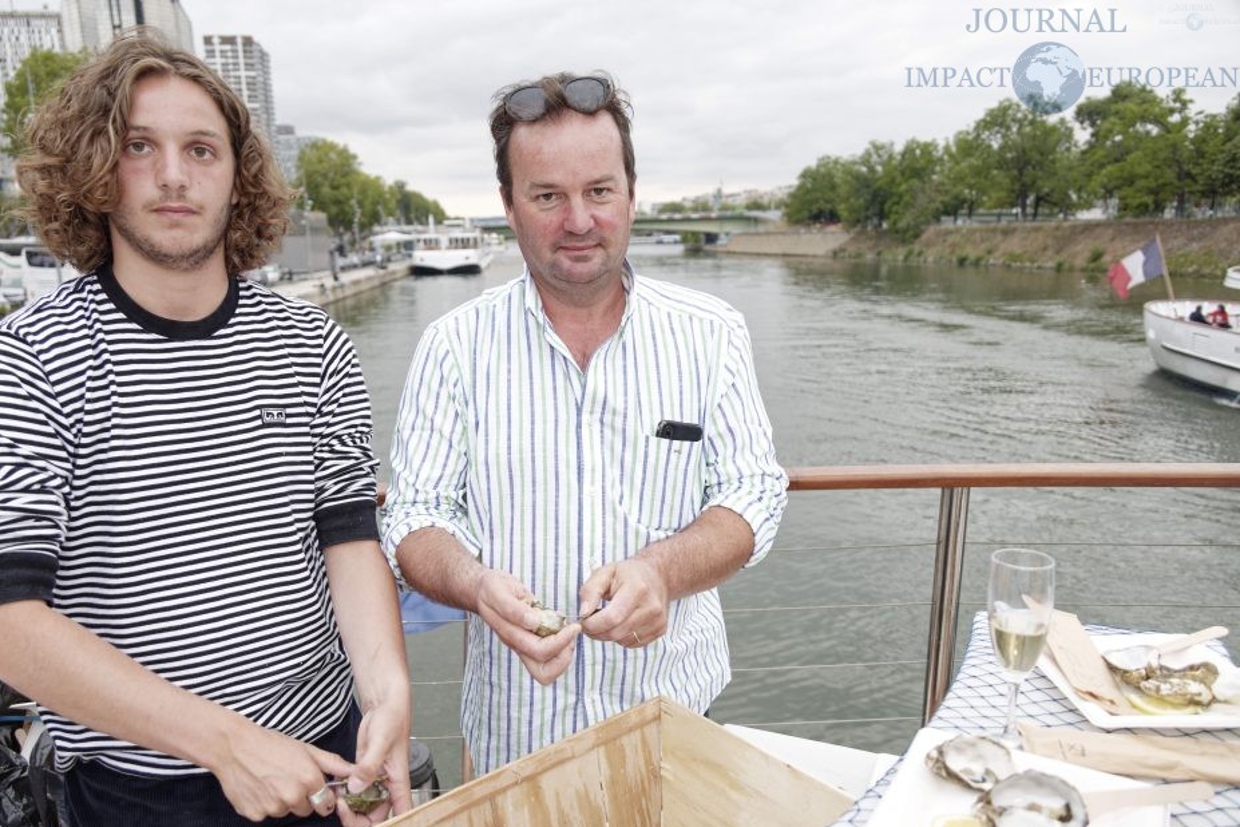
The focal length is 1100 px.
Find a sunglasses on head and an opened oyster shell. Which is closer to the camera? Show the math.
Sunglasses on head: pixel (571, 93), depth ≈ 148.4 cm
Opened oyster shell: pixel (1036, 799), depth ≈ 100.1 cm
Compare the depths: 100.1 < 148.4
Answer: opened oyster shell
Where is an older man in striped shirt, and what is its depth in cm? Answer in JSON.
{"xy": [581, 447], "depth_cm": 152.9}
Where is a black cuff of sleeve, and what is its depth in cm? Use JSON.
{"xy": [0, 581], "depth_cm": 111.3}
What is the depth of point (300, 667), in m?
1.363
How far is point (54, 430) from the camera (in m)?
1.185
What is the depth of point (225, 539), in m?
1.288
